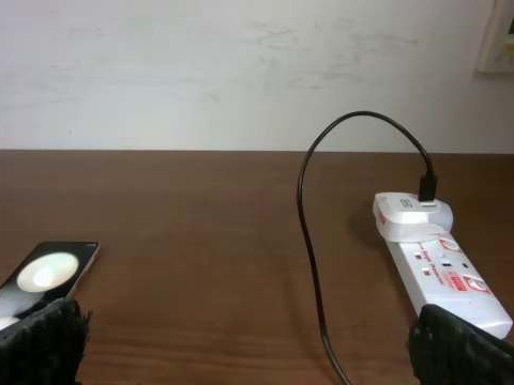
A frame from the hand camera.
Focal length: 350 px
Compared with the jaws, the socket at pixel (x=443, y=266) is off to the right.
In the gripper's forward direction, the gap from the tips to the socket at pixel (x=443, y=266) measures one hundred ninety-two millimetres.
